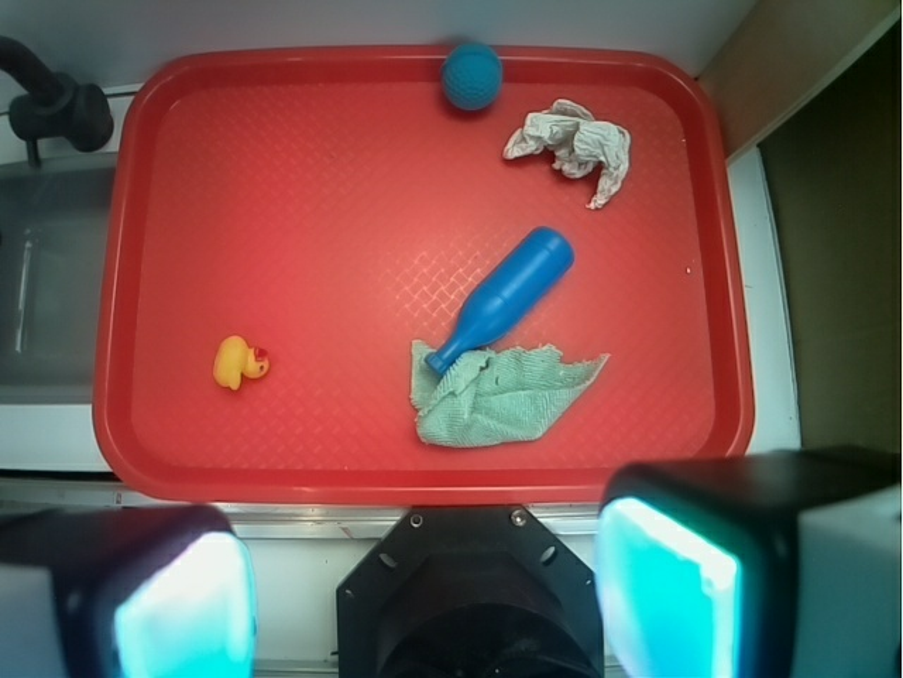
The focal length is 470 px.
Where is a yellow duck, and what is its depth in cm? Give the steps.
Location: (240, 359)
Edge pixels: (218, 354), (258, 377)
Span in the image = sqrt((258 - 218)^2 + (377 - 354)^2) = 46 px
Actual span ≈ 2.7 cm
Distance from the camera = focal length * actual span / span in the image = 470 * 2.7 / 46 = 27.6 cm
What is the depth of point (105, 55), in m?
0.300
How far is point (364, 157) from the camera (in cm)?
30.7
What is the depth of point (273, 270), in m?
0.299
